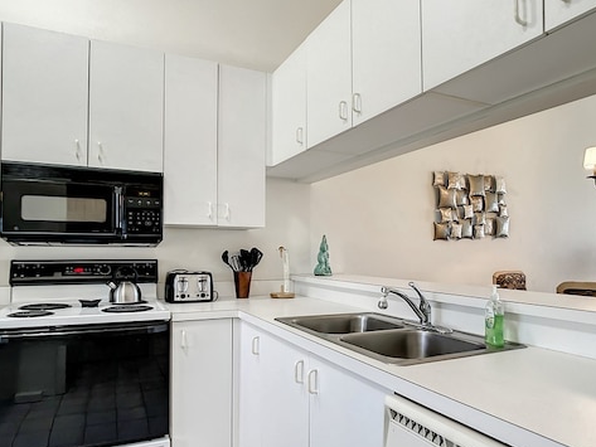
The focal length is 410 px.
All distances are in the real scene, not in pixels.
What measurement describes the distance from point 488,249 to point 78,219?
11.9ft

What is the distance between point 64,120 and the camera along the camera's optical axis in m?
2.14

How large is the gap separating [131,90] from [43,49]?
0.45 metres

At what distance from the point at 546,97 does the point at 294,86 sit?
132cm

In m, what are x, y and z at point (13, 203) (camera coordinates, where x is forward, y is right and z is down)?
(2.00, -1.42, -0.10)

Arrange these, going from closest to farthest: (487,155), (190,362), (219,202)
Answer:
(190,362)
(219,202)
(487,155)

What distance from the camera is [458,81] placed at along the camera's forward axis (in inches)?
53.5

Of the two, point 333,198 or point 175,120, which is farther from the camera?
point 333,198

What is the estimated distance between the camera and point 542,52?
3.87ft

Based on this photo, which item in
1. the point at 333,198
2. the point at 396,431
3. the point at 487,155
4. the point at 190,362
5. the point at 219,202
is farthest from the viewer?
the point at 487,155

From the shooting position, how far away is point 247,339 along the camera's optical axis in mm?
2127

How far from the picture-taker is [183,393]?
209 cm

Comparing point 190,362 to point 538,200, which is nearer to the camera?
point 190,362

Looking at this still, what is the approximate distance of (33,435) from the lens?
1.76 meters

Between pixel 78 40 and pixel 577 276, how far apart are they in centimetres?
529

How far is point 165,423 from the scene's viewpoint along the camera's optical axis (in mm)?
2028

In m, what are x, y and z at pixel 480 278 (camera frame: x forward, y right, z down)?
(4.06, 1.75, 0.54)

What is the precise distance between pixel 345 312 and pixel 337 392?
2.61 ft

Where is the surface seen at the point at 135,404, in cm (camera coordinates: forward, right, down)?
(196, -79, 88)

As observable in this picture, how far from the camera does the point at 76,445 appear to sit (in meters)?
1.84

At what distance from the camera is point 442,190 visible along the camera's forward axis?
376 centimetres

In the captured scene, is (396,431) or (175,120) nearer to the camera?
(396,431)

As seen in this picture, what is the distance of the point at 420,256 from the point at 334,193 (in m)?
1.06
